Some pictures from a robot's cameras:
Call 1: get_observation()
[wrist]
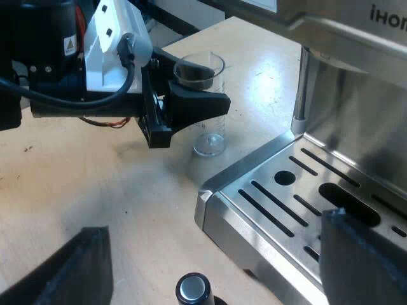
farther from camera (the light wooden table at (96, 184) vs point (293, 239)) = light wooden table at (96, 184)
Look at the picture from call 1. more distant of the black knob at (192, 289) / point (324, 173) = point (324, 173)
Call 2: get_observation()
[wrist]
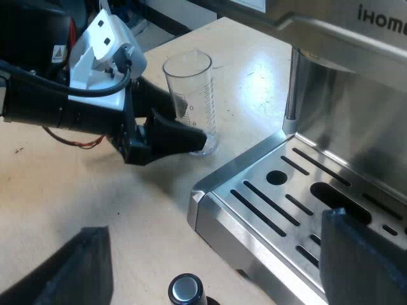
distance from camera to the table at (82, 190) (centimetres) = 44.9
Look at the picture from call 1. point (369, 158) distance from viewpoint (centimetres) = 33.8
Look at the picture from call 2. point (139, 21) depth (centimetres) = 256.9
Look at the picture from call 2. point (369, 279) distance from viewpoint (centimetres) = 8.6
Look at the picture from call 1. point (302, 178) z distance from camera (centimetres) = 35.3
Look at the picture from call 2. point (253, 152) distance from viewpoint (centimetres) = 38.8
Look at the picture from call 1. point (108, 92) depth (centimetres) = 34.7
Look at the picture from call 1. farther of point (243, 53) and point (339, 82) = point (243, 53)
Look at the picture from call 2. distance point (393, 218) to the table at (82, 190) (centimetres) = 32.3
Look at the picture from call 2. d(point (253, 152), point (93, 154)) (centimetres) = 21.8
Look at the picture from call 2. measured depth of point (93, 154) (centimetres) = 49.4
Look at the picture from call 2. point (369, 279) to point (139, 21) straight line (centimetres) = 269.8
